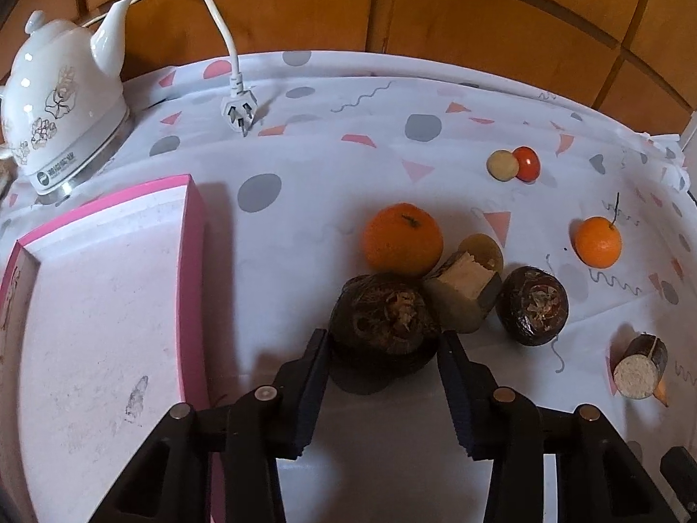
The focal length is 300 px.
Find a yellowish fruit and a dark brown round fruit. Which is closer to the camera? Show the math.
Yellowish fruit: pixel (483, 249), depth ≈ 15.1 cm
Dark brown round fruit: pixel (384, 318), depth ≈ 11.1 cm
Comparison: 11.1 < 15.1
Closer: dark brown round fruit
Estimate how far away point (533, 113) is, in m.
0.322
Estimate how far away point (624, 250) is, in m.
0.215
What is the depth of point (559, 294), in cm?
14.2
